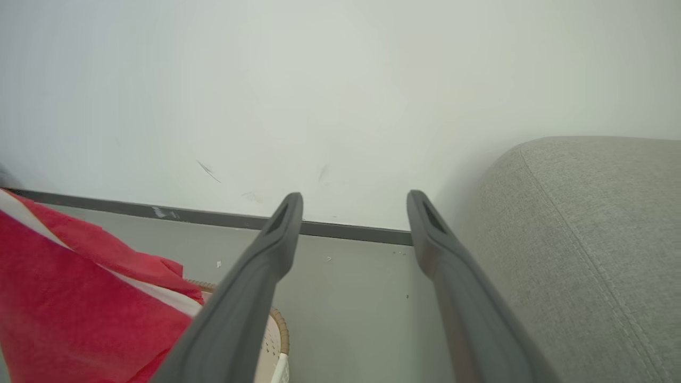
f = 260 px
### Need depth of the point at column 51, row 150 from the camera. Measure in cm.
62.1

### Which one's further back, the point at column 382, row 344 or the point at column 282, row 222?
point at column 382, row 344

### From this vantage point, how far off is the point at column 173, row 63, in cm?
42.7

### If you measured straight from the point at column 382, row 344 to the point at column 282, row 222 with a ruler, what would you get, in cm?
46.1

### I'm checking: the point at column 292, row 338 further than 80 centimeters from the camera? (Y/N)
N

